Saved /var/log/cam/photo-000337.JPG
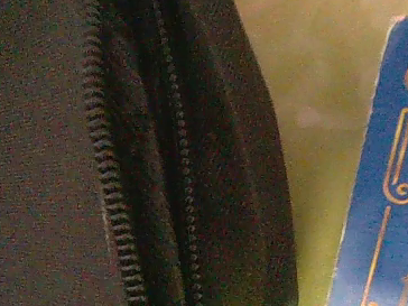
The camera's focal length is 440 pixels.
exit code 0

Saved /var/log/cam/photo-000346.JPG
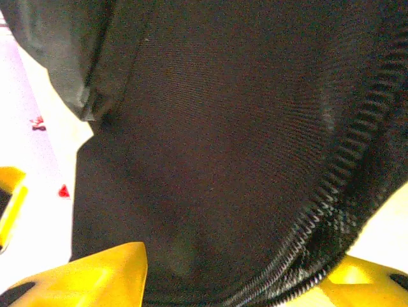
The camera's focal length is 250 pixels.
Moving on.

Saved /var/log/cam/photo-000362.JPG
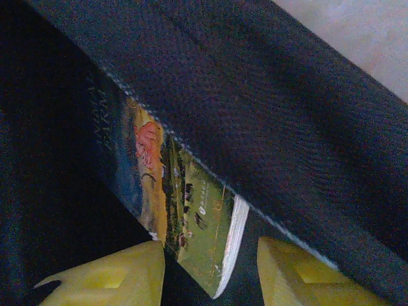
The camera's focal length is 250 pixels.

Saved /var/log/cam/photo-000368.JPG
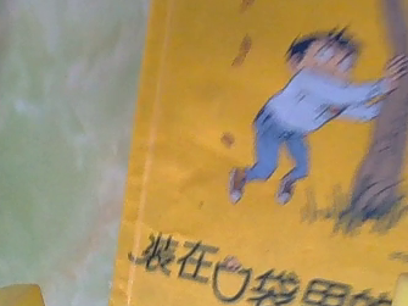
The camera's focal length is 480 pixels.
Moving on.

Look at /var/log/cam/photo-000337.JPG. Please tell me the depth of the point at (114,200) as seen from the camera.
about 73 mm

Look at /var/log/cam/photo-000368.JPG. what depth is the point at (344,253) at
about 146 mm

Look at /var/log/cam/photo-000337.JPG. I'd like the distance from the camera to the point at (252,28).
about 125 mm

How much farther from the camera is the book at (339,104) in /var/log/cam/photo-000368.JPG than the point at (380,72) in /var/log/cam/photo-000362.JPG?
44 mm

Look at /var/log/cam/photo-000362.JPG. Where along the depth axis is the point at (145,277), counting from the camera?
about 69 mm

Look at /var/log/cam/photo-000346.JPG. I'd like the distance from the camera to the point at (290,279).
about 85 mm

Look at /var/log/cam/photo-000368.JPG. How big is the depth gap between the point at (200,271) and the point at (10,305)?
about 87 mm

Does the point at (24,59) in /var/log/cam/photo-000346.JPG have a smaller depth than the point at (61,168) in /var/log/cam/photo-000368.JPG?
no

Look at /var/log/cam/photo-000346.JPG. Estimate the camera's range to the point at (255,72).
about 133 mm

